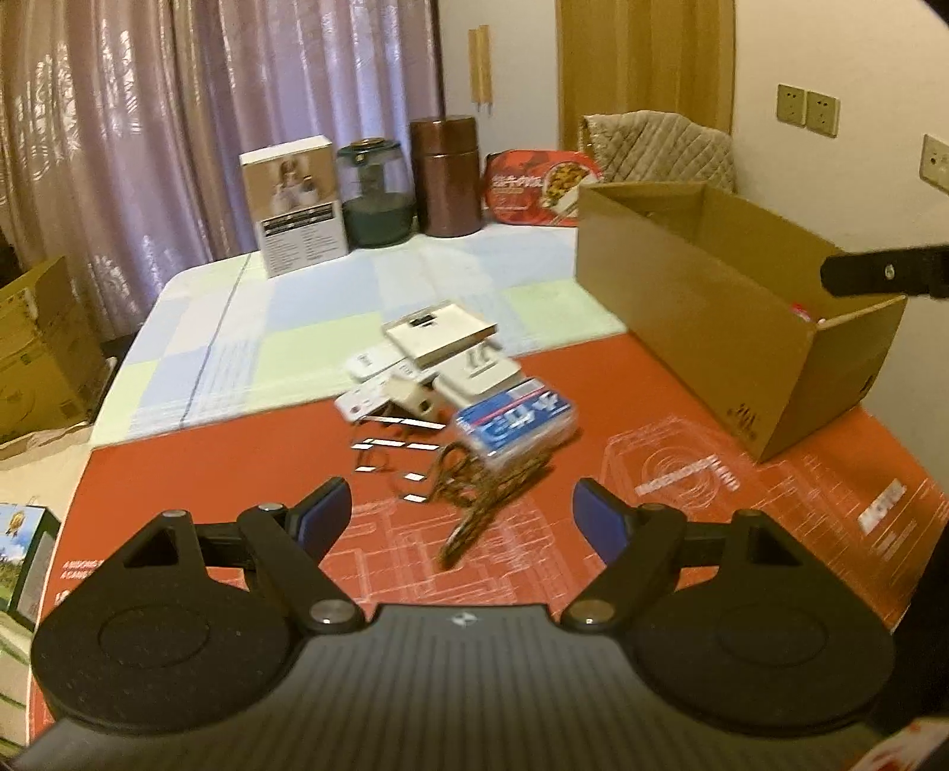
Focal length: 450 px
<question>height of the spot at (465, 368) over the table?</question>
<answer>2.6 centimetres</answer>
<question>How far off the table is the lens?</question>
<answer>25.5 centimetres</answer>
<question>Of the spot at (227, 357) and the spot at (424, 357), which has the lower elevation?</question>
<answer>the spot at (227, 357)</answer>
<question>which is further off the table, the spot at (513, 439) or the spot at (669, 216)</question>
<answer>the spot at (669, 216)</answer>
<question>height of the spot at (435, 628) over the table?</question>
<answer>19.1 centimetres</answer>
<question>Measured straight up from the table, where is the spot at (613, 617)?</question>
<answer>19.0 centimetres</answer>
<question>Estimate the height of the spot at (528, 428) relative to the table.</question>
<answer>3.0 centimetres</answer>
